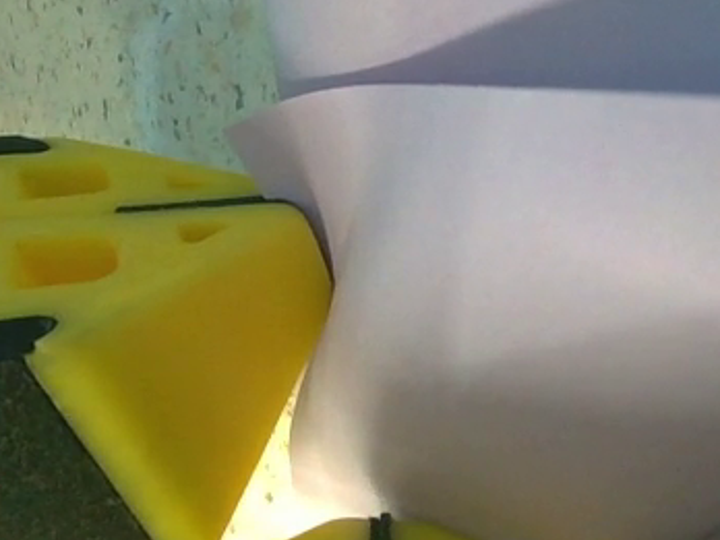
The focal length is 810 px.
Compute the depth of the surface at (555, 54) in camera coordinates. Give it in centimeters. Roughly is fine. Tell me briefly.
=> It's 7 cm away.
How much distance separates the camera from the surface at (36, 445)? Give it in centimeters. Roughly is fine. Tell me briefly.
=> 7 cm, roughly.
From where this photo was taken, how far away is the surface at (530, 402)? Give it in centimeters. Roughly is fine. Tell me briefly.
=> Somewhere near 7 cm.
